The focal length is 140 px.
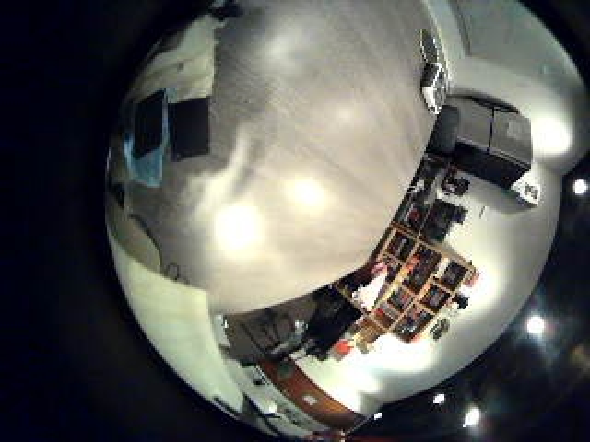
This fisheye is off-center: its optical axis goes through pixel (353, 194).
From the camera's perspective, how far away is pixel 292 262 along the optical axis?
0.25 meters

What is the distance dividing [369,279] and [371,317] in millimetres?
1124

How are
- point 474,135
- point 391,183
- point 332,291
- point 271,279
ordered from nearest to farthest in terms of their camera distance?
point 271,279 → point 391,183 → point 474,135 → point 332,291

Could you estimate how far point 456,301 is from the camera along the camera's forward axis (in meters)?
1.24

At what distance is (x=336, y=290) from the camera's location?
1948 millimetres

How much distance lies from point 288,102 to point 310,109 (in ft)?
0.11

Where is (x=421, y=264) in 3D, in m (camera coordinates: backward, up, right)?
(-1.716, -0.989, 0.953)

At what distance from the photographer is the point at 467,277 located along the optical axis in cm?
123.7

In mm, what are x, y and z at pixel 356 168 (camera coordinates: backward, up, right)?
(-285, 54, 6)

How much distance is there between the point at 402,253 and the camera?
1.93m

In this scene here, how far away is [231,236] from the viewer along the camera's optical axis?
0.479ft

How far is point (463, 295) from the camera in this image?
1261 millimetres

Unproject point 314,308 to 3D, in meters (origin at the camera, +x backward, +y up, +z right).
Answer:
(-1.955, -2.018, -0.703)

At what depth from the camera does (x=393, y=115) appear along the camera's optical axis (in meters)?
0.31

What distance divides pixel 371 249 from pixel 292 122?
505 millimetres

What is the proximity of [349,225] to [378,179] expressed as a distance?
0.14 meters

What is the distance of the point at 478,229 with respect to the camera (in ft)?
4.98

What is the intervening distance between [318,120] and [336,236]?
0.25 meters

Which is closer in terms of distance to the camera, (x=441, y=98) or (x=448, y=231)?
(x=441, y=98)

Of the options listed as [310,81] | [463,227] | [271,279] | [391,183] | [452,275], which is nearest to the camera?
[310,81]

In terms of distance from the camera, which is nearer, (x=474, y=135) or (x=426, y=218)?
(x=474, y=135)

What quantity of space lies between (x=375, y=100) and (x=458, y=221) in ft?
5.93

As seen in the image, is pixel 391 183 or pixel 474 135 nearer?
pixel 391 183
